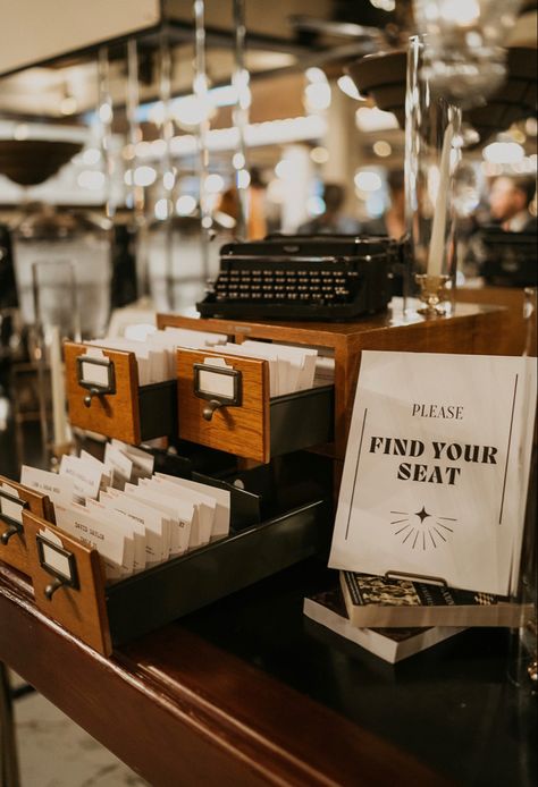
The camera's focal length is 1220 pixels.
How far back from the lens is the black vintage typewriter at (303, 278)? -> The camera is 175.6 cm from the black vintage typewriter at (303, 278).
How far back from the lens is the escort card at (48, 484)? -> The camera is 160.0 cm from the escort card at (48, 484).
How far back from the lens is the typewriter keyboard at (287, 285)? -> The camera is 176.5 cm from the typewriter keyboard at (287, 285).
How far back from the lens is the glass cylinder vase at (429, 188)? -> The camera is 180.6 cm from the glass cylinder vase at (429, 188).
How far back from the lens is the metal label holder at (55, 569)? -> The camera is 144.4 cm from the metal label holder at (55, 569).
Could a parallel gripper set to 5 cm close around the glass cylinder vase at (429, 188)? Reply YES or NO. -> NO
